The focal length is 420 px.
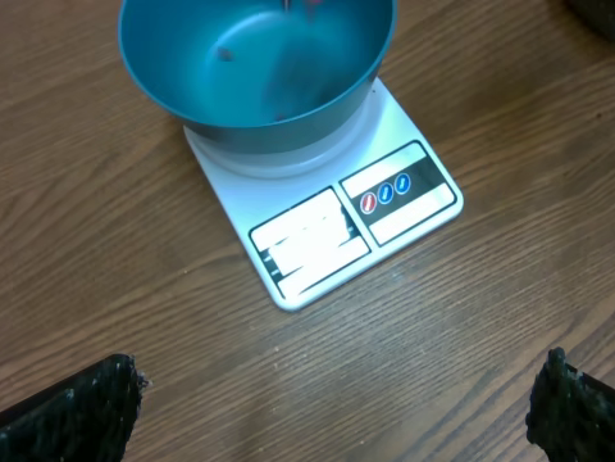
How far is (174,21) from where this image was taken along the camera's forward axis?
0.967 ft

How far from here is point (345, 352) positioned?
0.277 m

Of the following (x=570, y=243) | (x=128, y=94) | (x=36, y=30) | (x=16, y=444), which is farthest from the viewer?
(x=36, y=30)

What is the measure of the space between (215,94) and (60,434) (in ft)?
0.889

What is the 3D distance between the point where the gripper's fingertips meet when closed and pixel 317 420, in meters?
0.191

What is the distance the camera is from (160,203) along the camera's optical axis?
33.1 centimetres

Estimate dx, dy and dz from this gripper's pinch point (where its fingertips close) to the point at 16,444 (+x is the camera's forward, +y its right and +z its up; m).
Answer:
(-0.030, -0.050, 0.003)

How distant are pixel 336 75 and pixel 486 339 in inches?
8.42

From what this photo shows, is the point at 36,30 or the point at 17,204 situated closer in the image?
the point at 17,204

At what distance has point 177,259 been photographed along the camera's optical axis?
31.3cm

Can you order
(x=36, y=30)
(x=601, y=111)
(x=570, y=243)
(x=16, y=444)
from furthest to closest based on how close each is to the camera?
(x=36, y=30)
(x=601, y=111)
(x=570, y=243)
(x=16, y=444)

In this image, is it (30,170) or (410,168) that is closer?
(410,168)

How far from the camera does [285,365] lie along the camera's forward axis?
0.279m

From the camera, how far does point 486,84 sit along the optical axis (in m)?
0.337

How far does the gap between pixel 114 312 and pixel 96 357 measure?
31 mm

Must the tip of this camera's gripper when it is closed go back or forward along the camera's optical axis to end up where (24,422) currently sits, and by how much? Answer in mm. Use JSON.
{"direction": "back", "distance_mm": 28}

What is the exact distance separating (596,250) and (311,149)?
0.215 metres

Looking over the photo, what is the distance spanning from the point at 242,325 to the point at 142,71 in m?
0.173

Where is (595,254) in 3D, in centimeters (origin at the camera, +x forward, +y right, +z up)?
(27.9, 20.6, -1.7)

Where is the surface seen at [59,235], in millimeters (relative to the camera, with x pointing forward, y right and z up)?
(330, -187, -3)

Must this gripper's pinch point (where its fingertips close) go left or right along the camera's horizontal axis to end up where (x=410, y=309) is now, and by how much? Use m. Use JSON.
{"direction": "right", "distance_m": 0.064}

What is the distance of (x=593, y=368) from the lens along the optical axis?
0.255 metres

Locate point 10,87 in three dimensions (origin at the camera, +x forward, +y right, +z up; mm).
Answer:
(387, -260, 126)

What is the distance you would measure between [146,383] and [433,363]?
191 mm

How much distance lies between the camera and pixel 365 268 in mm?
282

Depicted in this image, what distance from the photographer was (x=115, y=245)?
0.322 meters
